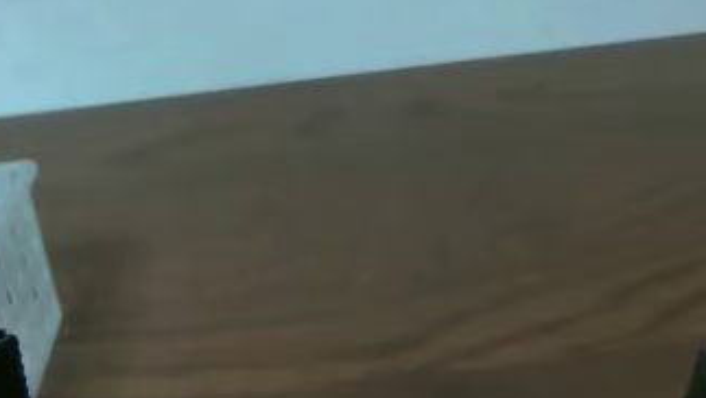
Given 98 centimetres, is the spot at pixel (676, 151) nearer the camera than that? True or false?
true
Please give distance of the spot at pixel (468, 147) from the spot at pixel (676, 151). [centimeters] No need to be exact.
14 centimetres
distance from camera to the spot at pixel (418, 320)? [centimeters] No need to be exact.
37 centimetres
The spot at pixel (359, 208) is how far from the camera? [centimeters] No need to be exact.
45 centimetres
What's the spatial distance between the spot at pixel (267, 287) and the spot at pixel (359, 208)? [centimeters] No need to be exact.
9 centimetres
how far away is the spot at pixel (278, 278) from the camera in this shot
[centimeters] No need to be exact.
40 centimetres
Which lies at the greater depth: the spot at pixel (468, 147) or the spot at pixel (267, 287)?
the spot at pixel (468, 147)
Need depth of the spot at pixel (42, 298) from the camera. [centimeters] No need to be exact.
36 centimetres
